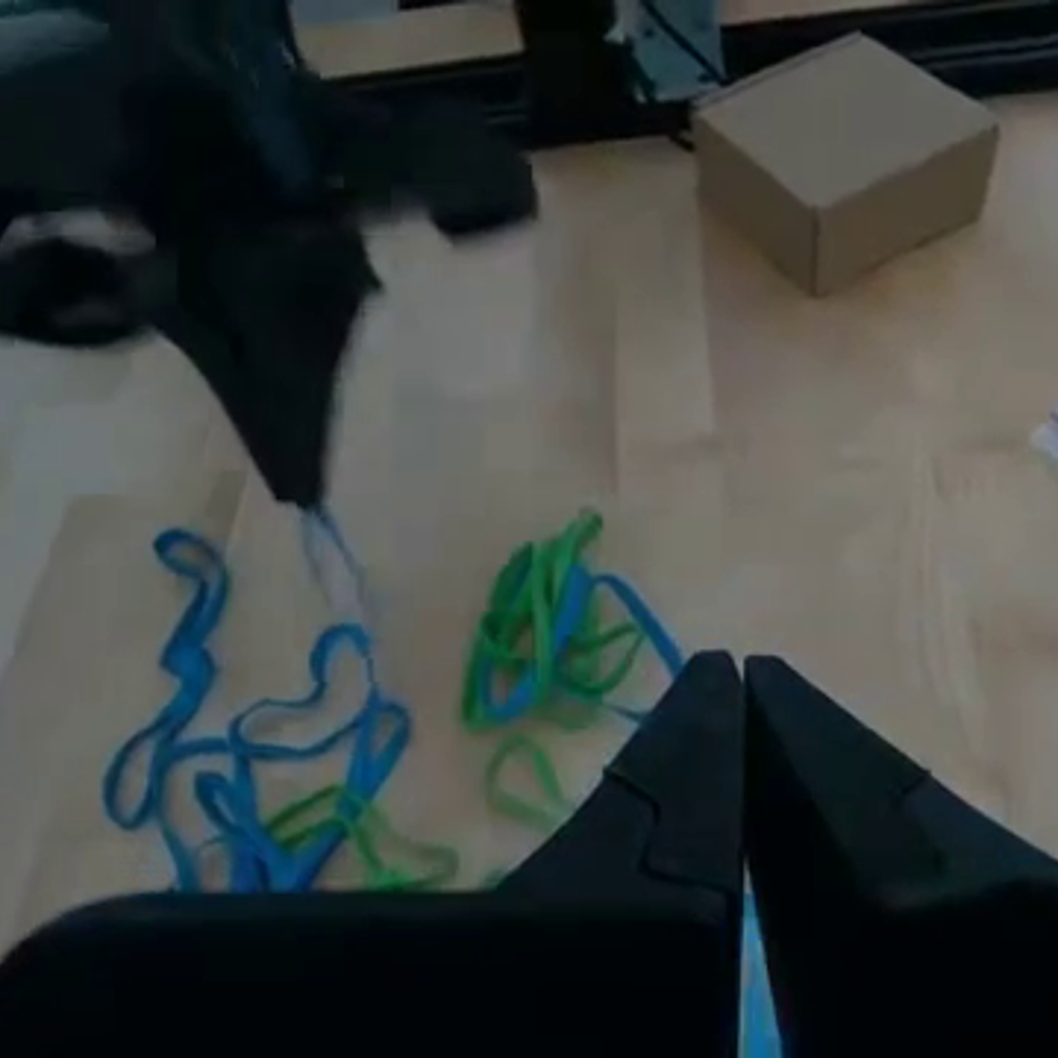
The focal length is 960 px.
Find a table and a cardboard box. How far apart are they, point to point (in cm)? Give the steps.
Table: pixel (321, 706), depth ≈ 36.4 cm
Cardboard box: pixel (844, 148), depth ≈ 43.6 cm
Offset across the image ≈ 32.4 cm
Depth offset = 43.6 - 36.4 = 7.2 cm
Total distance = √(offset across the image² + depth offset²) = √(32.4² + 7.2²) = 33.2 cm
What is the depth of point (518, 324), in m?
0.473
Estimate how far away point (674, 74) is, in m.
0.532
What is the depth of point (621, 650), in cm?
36.1
